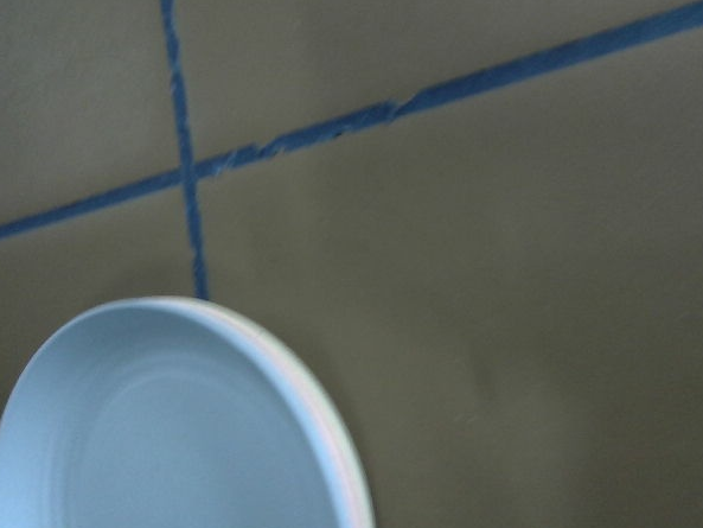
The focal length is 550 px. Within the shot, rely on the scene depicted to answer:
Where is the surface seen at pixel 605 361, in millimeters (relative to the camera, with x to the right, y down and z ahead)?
(103, 39, 220)

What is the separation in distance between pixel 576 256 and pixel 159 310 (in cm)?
19.1

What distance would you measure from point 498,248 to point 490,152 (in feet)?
0.139

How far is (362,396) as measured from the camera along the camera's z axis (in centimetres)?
26.2

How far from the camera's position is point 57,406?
0.315m

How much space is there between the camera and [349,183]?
0.269m

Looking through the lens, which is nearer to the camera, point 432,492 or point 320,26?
point 432,492

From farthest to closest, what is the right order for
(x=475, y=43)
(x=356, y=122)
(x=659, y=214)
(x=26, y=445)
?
(x=26, y=445) > (x=356, y=122) > (x=475, y=43) > (x=659, y=214)

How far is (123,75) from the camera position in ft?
1.093

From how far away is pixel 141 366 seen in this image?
297 millimetres

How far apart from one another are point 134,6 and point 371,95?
0.172m

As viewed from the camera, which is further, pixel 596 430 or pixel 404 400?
pixel 404 400

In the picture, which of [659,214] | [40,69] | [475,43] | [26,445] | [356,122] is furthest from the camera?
[40,69]

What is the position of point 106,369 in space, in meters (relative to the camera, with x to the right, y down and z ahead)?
(-0.135, 0.058, 0.305)

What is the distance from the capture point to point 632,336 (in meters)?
0.216

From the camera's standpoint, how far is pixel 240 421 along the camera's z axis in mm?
273

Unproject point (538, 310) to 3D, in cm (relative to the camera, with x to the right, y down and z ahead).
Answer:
(7.9, 2.0, 23.1)

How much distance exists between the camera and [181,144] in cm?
31.4

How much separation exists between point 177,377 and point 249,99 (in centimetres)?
15.2

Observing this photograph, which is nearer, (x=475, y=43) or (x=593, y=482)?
(x=593, y=482)

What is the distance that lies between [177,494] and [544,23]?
0.291 meters

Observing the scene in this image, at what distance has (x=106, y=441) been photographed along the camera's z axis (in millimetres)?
315

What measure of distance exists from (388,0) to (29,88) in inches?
10.20
